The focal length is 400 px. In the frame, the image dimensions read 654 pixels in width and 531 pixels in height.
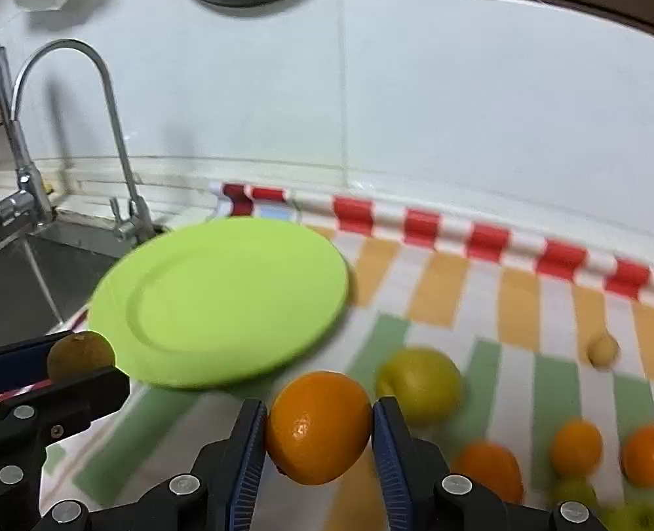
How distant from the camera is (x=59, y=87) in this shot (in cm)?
51.0

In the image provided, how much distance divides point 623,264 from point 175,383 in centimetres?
39.2

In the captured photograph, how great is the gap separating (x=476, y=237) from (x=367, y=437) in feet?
0.98

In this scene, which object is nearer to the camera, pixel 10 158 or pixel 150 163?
pixel 150 163

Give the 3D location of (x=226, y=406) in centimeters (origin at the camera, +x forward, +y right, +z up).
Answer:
(24.5, -6.5, -9.1)

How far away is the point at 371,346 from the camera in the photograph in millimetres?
288

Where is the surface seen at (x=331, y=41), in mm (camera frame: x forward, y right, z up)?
(344, 5, 214)

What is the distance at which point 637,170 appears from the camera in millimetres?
283

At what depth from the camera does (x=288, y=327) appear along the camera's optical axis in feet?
0.96

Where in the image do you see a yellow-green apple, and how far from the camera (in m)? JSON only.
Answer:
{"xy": [420, 384], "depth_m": 0.208}

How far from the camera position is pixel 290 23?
34.6 cm

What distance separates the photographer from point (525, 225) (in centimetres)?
35.2

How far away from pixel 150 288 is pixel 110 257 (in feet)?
0.49

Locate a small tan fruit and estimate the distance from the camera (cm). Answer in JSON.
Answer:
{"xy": [602, 351], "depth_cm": 24.9}

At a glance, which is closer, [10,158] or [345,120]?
[345,120]

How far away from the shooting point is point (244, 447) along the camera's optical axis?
0.283ft

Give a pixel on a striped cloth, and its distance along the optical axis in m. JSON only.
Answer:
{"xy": [510, 321], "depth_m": 0.304}

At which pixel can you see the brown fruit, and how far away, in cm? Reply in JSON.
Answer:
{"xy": [79, 354], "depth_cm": 13.0}

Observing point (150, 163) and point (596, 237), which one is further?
point (150, 163)

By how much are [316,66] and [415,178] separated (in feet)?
0.49

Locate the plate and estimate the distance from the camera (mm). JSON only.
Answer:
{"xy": [209, 302], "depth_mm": 330}

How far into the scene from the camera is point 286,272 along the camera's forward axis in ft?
1.17
